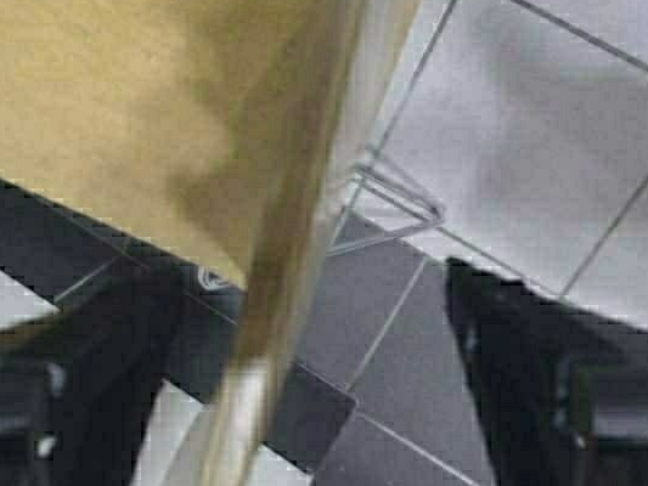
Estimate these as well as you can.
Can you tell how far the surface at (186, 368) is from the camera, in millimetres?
The z-distance from the camera to the surface at (186, 368) is 1062 millimetres.

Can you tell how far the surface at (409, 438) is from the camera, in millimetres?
The z-distance from the camera to the surface at (409, 438) is 1100 millimetres.

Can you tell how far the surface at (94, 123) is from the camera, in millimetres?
The z-distance from the camera to the surface at (94, 123) is 607 millimetres.

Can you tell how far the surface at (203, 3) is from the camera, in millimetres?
The z-distance from the camera to the surface at (203, 3) is 546 millimetres.

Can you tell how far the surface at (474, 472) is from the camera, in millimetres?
The z-distance from the camera to the surface at (474, 472) is 1078 millimetres.

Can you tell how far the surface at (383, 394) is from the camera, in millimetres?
The z-distance from the camera to the surface at (383, 394) is 1092 millimetres.

